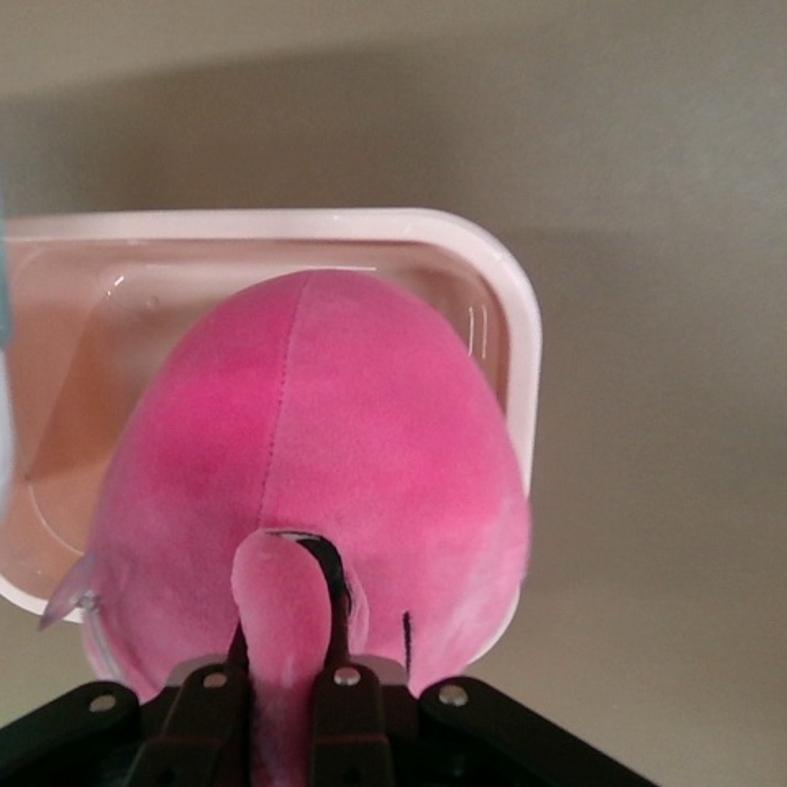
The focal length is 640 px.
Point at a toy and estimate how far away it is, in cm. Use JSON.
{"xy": [318, 443], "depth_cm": 17.0}
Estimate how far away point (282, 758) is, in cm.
10.7
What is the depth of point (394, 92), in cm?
39.3
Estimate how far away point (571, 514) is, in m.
0.435
